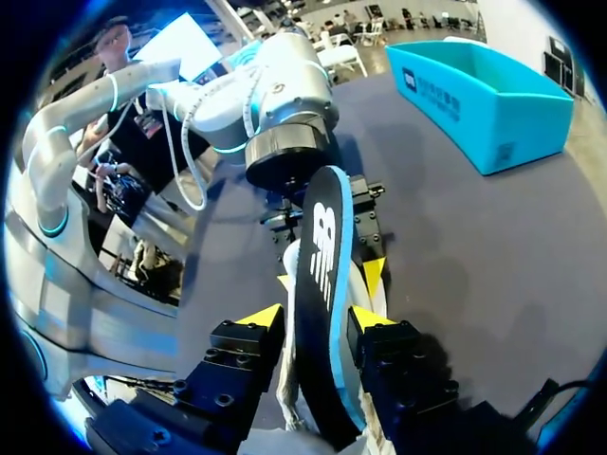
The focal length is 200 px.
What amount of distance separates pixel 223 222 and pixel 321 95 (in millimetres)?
353

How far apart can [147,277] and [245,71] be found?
2.038 metres

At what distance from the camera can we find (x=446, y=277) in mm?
192

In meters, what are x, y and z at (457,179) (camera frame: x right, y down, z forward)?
(0.211, -0.080, 0.238)

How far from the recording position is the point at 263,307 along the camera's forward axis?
0.275m

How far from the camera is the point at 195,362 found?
0.271m

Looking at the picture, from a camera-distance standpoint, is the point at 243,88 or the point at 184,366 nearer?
the point at 243,88

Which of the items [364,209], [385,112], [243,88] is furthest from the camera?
[385,112]

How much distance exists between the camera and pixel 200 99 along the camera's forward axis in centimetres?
19.4

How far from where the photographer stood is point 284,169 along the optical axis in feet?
0.469

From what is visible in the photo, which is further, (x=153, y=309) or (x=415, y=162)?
(x=153, y=309)

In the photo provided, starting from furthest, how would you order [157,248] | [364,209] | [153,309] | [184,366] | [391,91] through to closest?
[157,248] > [153,309] > [391,91] > [184,366] > [364,209]

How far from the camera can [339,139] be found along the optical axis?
1.295ft

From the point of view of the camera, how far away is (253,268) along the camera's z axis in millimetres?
319

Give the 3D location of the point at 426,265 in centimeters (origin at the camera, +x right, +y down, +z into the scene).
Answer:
(12.9, 3.9, 20.9)

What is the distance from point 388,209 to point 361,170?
0.321 ft

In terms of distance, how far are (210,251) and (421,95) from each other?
1.854 ft

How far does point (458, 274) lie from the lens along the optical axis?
0.609 feet

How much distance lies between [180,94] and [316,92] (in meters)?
0.371

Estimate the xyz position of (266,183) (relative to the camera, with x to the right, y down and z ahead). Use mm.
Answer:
(-41, -40, 155)

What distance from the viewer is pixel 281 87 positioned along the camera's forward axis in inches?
6.85

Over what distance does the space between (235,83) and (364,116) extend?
12.28 inches
